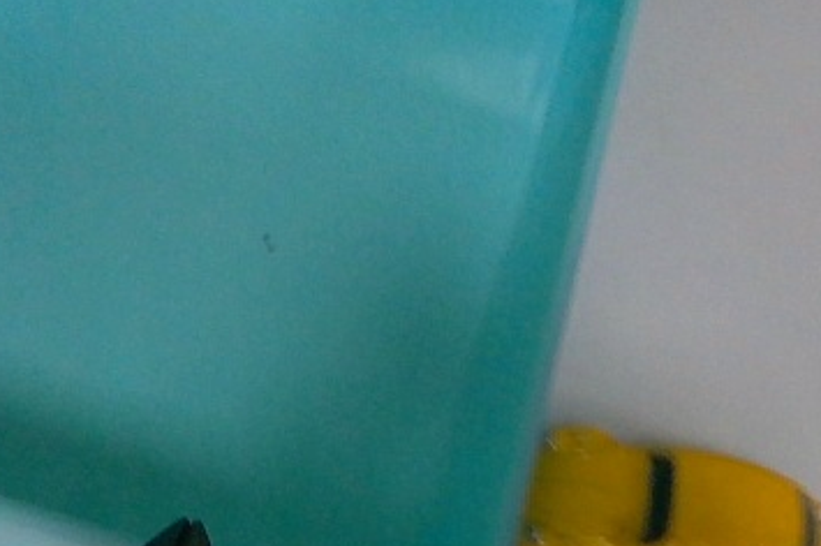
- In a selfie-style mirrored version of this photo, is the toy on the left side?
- Yes.
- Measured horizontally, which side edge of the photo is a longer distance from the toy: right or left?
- Left.
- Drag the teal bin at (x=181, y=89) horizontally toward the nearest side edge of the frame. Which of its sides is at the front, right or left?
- Left.
